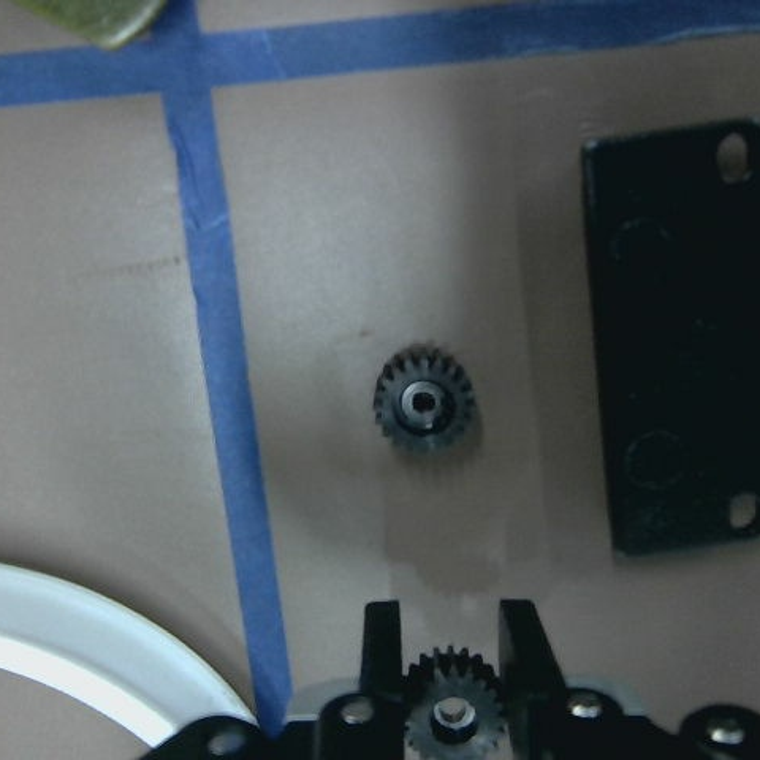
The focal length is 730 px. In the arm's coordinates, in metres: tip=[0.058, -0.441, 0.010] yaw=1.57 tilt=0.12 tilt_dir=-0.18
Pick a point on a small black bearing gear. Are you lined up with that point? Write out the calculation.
Small black bearing gear: at (448, 708)
Going straight down, the gripper lands at: (449, 646)
Offset right in the picture ≈ 0.000 m
Offset up in the picture ≈ -0.009 m
Picture right, in the arm's axes = (cos(yaw), sin(yaw)) = (cos(1.57), sin(1.57)) = (0.001, 1.000)
Picture up, in the arm's axes = (-sin(yaw), cos(yaw)) = (-1.000, 0.001)
Move = offset right * picture right + offset up * picture up = 0.000 * (0.001, 1.000) + (-0.009) * (-1.000, 0.001) = (0.009, 0.000) m
Target = tip + move = (0.058, -0.441) + (0.009, 0.000) = (0.067, -0.441) m
Length of the move = sqrt(0.009^2 + 0.000^2) = 0.009 m
Lined up (within 0.02 m)? 0.009 < 0.02, so yes
